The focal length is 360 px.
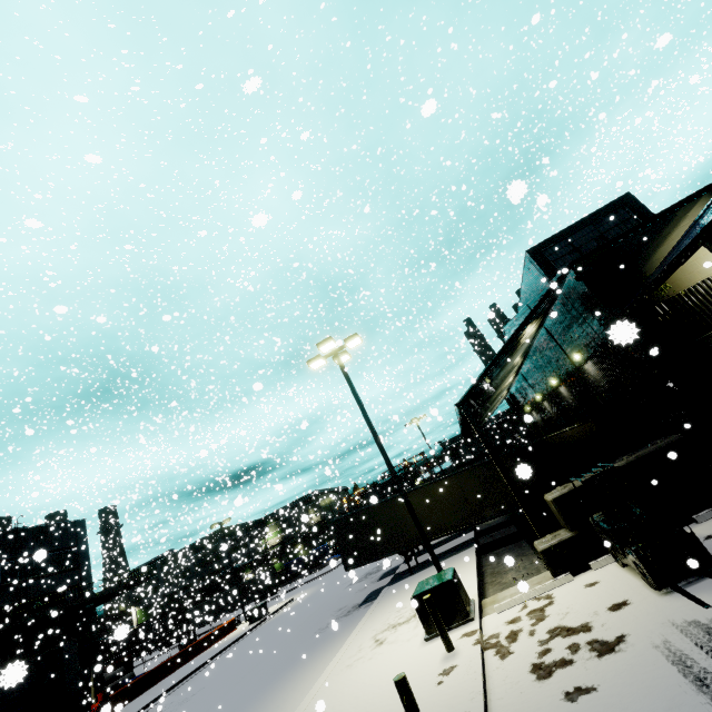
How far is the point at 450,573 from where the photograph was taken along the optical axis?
1046 centimetres

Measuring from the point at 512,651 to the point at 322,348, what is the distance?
10284 mm

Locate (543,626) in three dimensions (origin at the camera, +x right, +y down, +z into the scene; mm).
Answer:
(4087, 5906, 7762)

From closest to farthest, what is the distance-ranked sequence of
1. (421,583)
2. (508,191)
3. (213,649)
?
(508,191)
(421,583)
(213,649)

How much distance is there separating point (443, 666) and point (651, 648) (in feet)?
13.8

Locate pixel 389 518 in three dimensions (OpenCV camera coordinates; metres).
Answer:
(1.89, 9.08, 19.84)

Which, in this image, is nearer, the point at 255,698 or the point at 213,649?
the point at 255,698

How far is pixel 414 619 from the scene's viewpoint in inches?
468

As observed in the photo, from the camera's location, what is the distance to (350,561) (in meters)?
5.68

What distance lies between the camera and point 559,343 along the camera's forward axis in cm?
1747

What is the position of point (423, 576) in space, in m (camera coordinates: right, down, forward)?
(3.25, 10.67, 17.20)

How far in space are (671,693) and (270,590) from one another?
59925 mm

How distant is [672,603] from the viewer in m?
6.39

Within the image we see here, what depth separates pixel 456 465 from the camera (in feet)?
254

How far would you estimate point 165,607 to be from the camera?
7356 centimetres

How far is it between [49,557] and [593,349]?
143 ft

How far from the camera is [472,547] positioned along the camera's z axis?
18.1 metres

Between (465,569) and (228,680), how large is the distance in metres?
13.3

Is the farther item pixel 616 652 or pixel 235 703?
pixel 235 703

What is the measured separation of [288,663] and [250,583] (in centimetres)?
4674

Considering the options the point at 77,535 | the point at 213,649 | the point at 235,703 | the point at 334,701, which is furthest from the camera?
the point at 77,535

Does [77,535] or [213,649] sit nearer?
[213,649]

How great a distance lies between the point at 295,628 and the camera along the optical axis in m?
22.1
